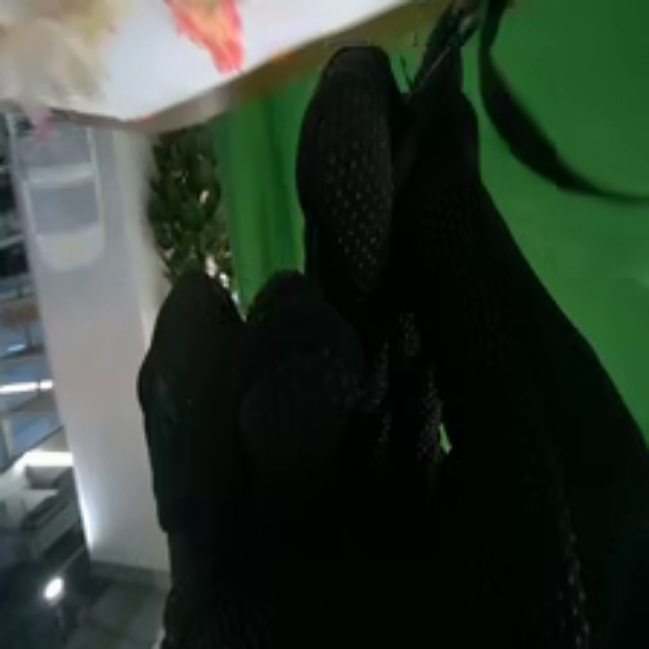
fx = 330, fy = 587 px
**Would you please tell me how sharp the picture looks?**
Rather blurry and low in detail

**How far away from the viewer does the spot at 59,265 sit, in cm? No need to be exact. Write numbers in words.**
Two hundred forty-four centimetres

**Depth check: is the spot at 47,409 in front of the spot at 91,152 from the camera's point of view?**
No

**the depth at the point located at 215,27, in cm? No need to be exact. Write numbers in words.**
Eighteen centimetres

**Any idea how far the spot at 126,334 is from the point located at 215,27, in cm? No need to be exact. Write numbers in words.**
Two hundred ninety-eight centimetres

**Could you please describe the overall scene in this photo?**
Dark, finger-like shapes with a dotted texture fill much of the foreground, in front of a bright green surface. Part of a white surface with a reddish-pink shape on it is at the top. On the left are a pale vertical surface, some leafy greenery and an indoor area with bright lights.

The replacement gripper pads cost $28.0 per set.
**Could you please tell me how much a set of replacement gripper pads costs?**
A set of replacement gripper pads costs $28.0.

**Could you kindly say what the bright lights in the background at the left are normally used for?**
Lighting up an indoor space

